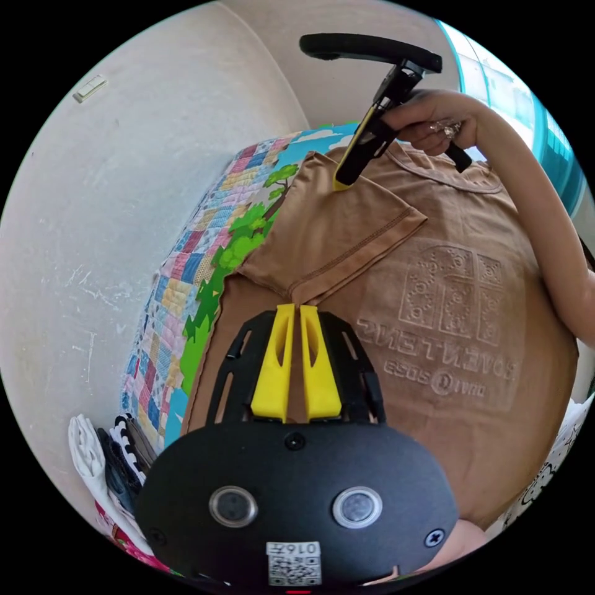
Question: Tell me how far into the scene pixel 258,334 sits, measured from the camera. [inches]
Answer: 3.7

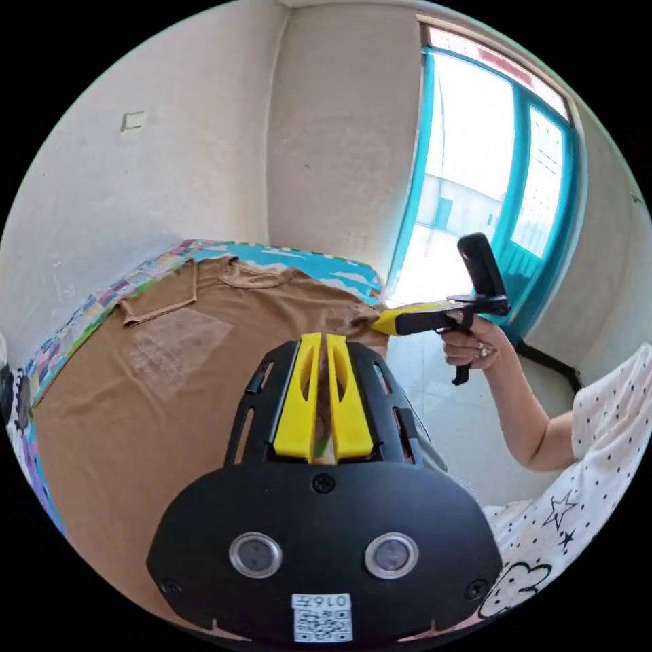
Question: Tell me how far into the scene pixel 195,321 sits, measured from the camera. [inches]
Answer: 13.7

